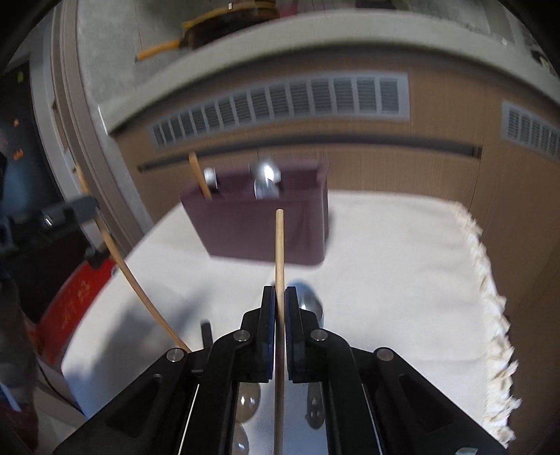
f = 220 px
(1) How far from the camera would you say the utensil box is? It may not be in the frame, in which case answer 'not visible'.
Solution: Approximately 24.6 centimeters
